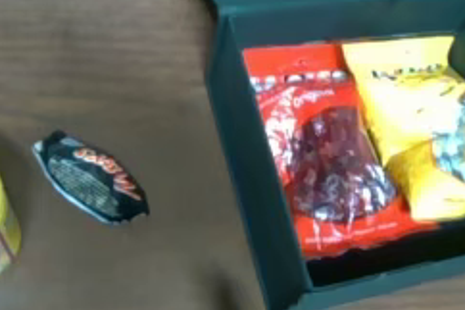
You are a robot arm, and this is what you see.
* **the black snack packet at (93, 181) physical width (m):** 0.038
